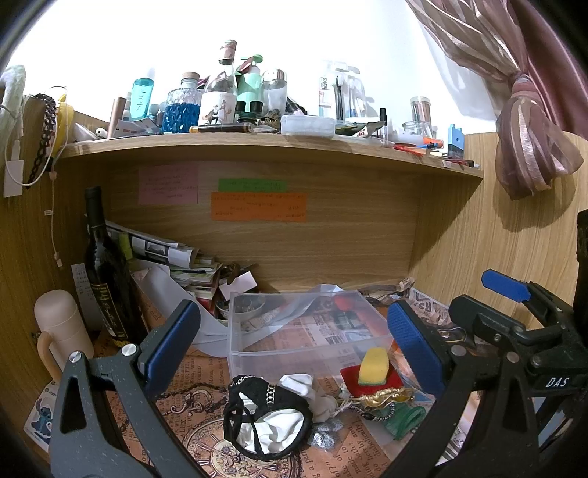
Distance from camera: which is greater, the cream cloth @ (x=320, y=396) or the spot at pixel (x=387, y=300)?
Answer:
Of the cream cloth @ (x=320, y=396) and the spot at pixel (x=387, y=300), the more distant from the viewpoint is the spot at pixel (x=387, y=300).
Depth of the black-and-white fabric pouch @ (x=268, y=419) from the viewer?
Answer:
The black-and-white fabric pouch @ (x=268, y=419) lies at roughly 17.4 centimetres from the camera.
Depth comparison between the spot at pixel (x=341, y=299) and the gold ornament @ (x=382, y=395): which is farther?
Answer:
From the camera's viewpoint, the farther of the spot at pixel (x=341, y=299) and the gold ornament @ (x=382, y=395) is the spot at pixel (x=341, y=299).
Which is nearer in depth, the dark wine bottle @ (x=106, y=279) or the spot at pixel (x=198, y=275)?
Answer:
Of the dark wine bottle @ (x=106, y=279) and the spot at pixel (x=198, y=275), nearest the camera position is the dark wine bottle @ (x=106, y=279).
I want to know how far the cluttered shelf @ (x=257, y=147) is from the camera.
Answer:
Along the camera's viewing axis, the cluttered shelf @ (x=257, y=147) is 26.8 centimetres out.
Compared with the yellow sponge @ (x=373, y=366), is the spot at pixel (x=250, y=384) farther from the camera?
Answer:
no
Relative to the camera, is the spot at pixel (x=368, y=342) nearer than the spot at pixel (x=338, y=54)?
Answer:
yes
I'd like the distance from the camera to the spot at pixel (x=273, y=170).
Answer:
In this image, the depth of the spot at pixel (x=273, y=170) is roughly 46.7 centimetres.
